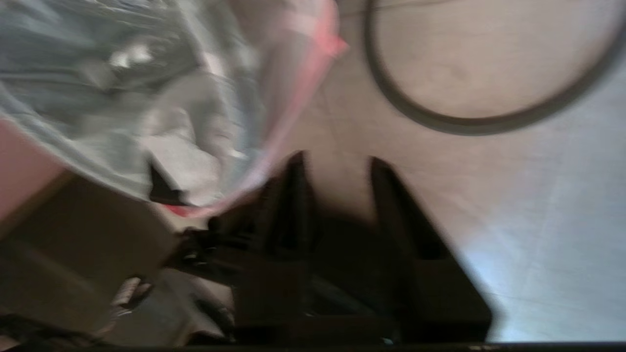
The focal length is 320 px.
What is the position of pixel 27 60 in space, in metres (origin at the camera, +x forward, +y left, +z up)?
(0.246, 0.227, 0.092)

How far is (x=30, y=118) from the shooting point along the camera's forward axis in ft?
0.856

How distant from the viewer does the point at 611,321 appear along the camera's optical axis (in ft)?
1.926

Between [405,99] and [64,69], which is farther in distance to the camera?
[405,99]

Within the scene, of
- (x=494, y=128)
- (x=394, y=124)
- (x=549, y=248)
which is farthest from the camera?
(x=549, y=248)

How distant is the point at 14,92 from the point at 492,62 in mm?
457

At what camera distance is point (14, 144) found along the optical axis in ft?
2.058

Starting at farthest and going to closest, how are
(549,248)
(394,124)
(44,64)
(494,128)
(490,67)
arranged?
(549,248)
(394,124)
(494,128)
(490,67)
(44,64)

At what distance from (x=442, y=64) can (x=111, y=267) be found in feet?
3.273

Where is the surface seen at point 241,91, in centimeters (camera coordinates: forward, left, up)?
(17.1, 3.9, 4.6)

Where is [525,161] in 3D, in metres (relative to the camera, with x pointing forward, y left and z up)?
(0.418, -0.286, 0.020)

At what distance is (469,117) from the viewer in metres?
0.402

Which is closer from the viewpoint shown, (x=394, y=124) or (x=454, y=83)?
(x=454, y=83)

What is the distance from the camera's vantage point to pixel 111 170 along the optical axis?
0.273 meters

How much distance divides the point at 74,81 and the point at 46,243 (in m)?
0.687

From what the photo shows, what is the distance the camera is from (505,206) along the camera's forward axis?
486 mm

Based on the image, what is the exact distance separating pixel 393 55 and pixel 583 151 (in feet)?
0.867

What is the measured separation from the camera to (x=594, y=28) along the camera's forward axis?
293 mm

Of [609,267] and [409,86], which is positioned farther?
[609,267]

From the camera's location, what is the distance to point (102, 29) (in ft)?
0.768

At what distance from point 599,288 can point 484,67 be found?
1.582ft

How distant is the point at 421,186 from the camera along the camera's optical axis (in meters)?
0.515

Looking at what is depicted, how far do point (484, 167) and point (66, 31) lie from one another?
1.625 ft
